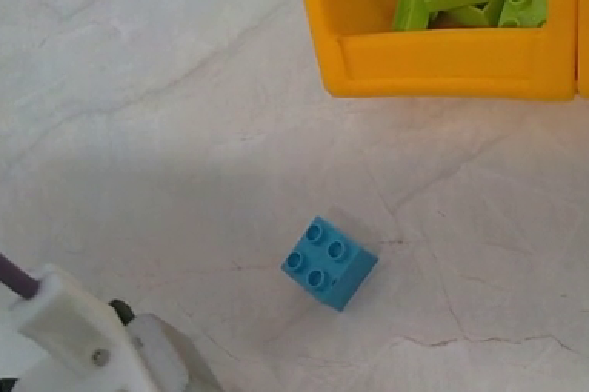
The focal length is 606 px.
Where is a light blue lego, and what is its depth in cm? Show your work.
Pixel: (329, 263)
Endpoints: (297, 241), (359, 286)
Size in pixels = √((359 − 297)² + (286 − 241)²) = 77 px
Actual size ≈ 3.7 cm
Distance from the camera = focal length × actual size / size in pixels = 606 × 3.7 / 77 = 29.1 cm
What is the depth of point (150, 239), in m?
0.373
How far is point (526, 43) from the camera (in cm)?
23.4
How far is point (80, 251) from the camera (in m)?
0.401
